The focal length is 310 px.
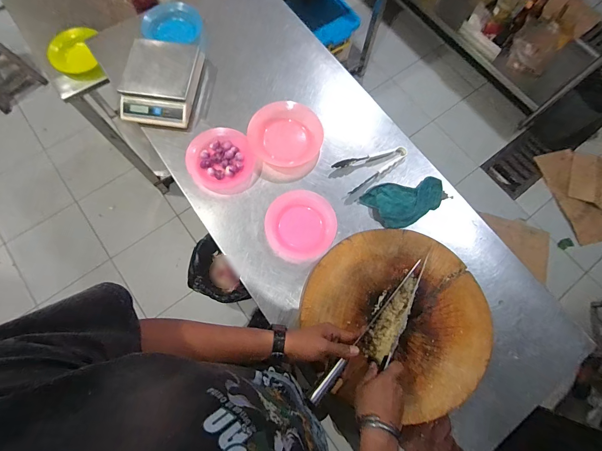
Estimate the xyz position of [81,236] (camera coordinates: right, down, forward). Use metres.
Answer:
(-1.179, 0.057, 1.642)

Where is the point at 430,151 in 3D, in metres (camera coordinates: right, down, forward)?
(0.769, -0.436, 1.809)

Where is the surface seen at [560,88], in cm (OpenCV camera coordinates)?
(132.6, -70.3, 156.3)

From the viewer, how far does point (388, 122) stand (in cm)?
84.8

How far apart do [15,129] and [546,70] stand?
286.4cm

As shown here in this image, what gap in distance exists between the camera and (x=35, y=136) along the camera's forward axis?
1674 millimetres

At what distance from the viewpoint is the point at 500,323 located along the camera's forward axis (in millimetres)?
709

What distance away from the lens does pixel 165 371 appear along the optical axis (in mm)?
290

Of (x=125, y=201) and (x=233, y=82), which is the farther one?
(x=125, y=201)

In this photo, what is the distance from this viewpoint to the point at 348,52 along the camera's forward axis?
5.666 ft

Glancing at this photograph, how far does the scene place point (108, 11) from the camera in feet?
3.56

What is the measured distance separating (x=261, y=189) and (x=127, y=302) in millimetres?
444

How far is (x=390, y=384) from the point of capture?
0.50 meters

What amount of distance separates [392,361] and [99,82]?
109.0 centimetres

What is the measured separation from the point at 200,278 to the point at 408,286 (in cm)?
88.9

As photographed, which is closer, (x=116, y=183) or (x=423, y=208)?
(x=423, y=208)

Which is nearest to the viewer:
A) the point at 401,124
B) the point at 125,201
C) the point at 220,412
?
the point at 220,412

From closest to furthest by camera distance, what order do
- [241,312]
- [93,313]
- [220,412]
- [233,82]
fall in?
[220,412], [93,313], [233,82], [241,312]

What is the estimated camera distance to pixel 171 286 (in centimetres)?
152.3

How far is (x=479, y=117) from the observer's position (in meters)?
1.86

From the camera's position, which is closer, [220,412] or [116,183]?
[220,412]

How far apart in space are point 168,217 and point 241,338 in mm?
1279

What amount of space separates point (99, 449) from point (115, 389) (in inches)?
1.79
